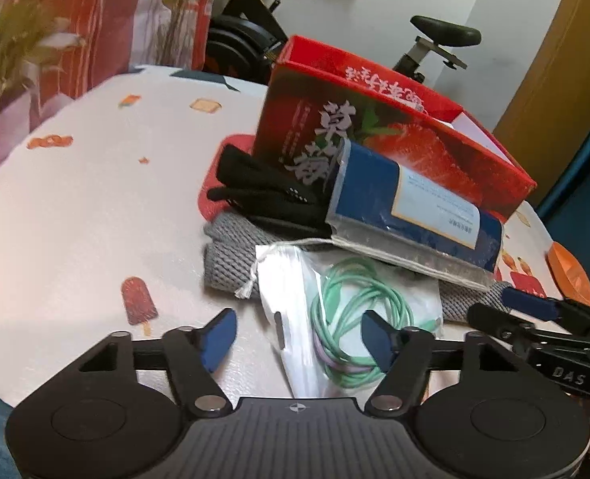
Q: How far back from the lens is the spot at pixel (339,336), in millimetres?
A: 191 mm
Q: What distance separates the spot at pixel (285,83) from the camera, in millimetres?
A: 213 mm
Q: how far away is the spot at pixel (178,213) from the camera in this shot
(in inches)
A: 9.4 in
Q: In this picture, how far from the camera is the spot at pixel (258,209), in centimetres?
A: 21.3 cm
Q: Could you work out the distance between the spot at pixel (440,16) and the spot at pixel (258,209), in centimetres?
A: 127.9 cm
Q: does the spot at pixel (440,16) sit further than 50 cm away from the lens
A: yes
